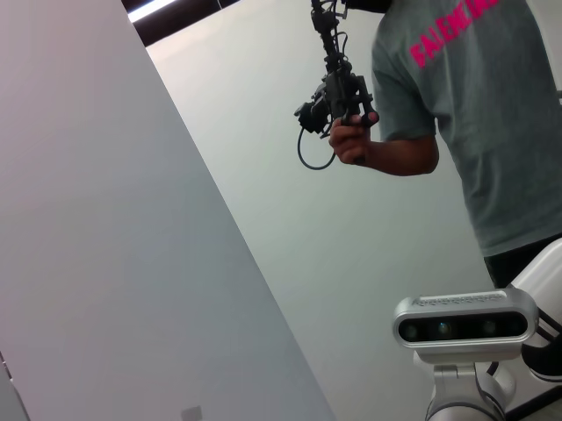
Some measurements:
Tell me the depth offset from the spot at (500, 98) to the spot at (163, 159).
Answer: Approx. -21.8 centimeters.
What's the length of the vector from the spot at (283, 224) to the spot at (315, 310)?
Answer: Approx. 47.0 centimeters.
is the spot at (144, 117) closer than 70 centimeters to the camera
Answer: No.
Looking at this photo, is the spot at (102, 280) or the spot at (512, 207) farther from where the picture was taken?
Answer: The spot at (512, 207).
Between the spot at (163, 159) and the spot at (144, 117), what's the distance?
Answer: Approx. 8.5 centimeters.
